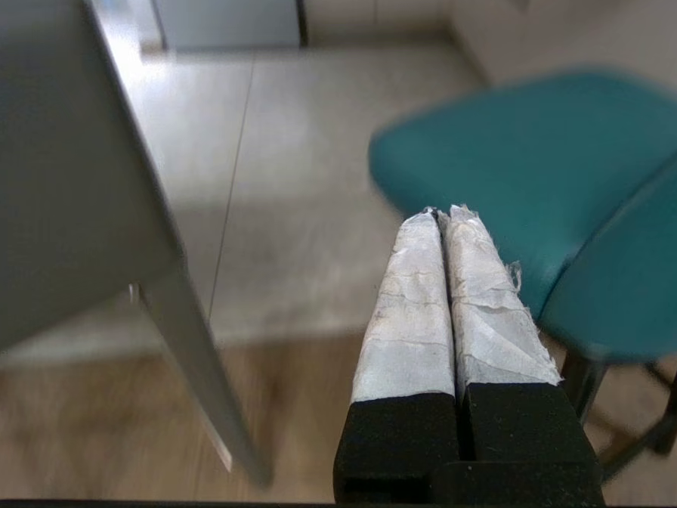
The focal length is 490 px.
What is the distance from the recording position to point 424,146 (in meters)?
0.536

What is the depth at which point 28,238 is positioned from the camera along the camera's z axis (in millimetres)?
426

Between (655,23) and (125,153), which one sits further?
(655,23)

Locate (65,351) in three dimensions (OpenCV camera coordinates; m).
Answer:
(-0.591, 0.212, 1.147)

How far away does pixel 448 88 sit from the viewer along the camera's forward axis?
6.716 ft

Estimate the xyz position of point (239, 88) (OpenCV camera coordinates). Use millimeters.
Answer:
(-407, -690, 2117)

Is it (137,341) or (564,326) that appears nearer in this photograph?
(564,326)

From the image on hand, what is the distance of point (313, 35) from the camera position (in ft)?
7.980

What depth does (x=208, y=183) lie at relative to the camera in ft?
5.285

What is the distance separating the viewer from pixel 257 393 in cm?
103.6

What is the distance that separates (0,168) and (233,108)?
169.1 centimetres

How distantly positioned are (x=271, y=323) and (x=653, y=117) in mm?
877

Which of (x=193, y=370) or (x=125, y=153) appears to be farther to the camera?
(x=193, y=370)

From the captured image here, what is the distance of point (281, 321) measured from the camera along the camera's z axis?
116.9 centimetres

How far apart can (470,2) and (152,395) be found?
1916 mm

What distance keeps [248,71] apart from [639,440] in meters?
2.060

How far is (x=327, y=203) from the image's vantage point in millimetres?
1498

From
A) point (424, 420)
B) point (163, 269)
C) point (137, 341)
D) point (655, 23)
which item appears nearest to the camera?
point (424, 420)

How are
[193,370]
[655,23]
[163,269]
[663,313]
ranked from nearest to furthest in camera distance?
[663,313]
[163,269]
[193,370]
[655,23]

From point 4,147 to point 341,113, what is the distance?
1.628m

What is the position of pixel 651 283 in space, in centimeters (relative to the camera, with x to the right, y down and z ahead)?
(21.4, 2.0, 31.5)

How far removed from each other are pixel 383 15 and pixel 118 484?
221.3 cm

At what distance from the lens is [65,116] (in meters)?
0.389
